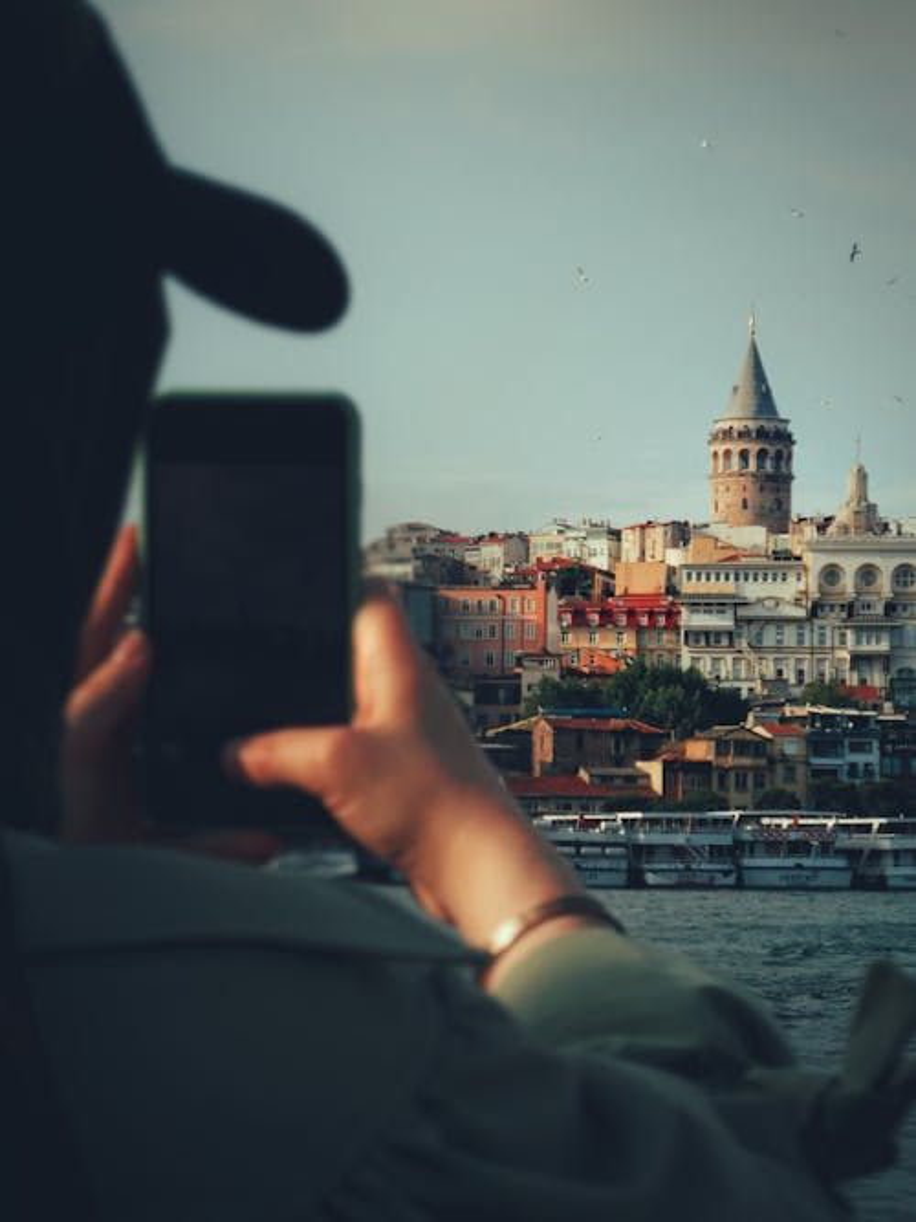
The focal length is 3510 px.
The smartphone at x=244, y=594 measures eight centimetres across.
The vector from the cap brim at x=250, y=253 to the beaded bracelet at x=548, y=915 has a length of thirty-six centimetres.
Measured end to end, the smartphone at x=244, y=594 is approximately sixteen centimetres.
